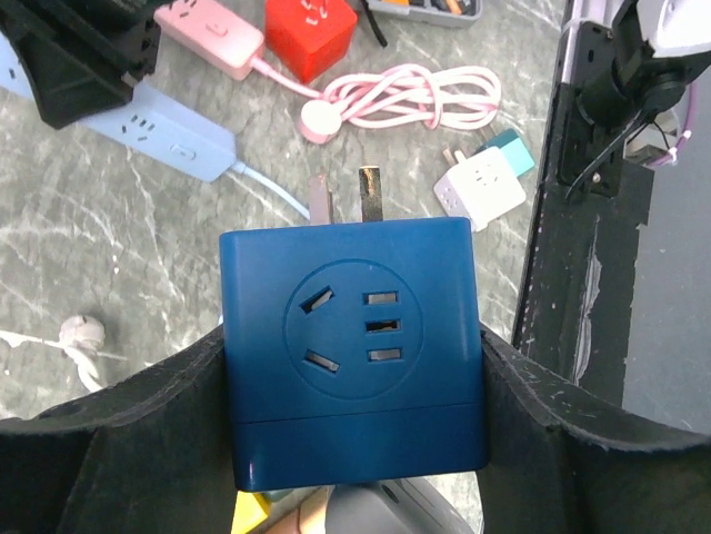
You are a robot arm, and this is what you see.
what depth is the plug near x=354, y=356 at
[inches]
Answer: Maybe 4.2 in.
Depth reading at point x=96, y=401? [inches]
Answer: I'd estimate 3.3 in.
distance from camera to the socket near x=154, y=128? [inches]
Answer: 15.0 in.
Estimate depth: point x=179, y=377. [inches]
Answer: Its depth is about 3.8 in.
